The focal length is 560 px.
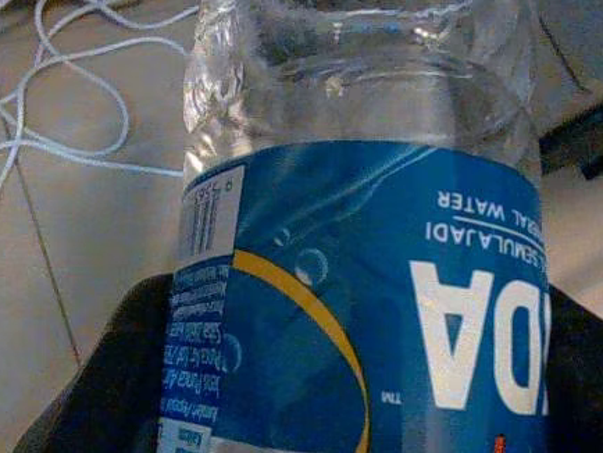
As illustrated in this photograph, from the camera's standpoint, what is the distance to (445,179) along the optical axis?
0.063m

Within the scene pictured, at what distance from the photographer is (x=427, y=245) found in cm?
6.1

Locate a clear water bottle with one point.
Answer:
(359, 299)

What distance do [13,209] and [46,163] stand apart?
0.066 m

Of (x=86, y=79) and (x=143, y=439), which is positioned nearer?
(x=143, y=439)

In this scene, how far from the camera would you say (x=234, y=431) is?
6.1 cm

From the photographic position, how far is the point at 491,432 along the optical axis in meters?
0.060

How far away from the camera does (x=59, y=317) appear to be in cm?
61.3

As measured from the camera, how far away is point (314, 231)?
0.062 metres

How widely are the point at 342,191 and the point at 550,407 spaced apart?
0.037 metres

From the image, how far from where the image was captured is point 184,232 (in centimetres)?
7.9

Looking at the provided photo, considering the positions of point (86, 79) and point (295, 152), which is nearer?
point (295, 152)

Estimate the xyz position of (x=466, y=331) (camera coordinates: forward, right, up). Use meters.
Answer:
(0.060, 0.018, -0.011)

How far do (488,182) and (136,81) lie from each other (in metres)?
0.713

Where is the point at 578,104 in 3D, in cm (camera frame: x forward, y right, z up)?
(43.1, 21.1, 9.2)

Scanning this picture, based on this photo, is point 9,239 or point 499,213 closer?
point 499,213

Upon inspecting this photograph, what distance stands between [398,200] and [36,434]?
0.047m

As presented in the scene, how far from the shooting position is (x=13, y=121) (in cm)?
66.6
